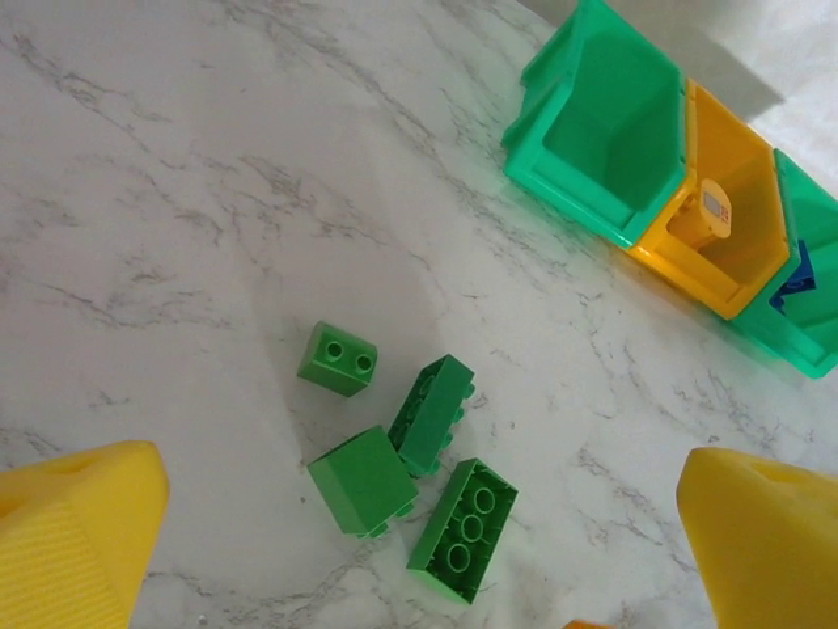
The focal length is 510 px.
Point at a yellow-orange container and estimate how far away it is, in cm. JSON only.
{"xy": [723, 271], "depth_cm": 45.9}
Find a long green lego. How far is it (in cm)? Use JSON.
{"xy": [420, 435], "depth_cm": 25.4}
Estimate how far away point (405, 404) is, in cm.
28.8
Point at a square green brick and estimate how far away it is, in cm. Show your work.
Location: (362, 478)
Edge pixels: (342, 444), (386, 522)
Size in the image = √((386 - 342)² + (522 - 444)²) = 90 px
True size ≈ 4.0 cm
Depth = focal length × true size / size in the image = 510 × 4.0 / 90 = 22.7 cm
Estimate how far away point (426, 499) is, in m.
0.28
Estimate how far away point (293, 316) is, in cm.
28.0
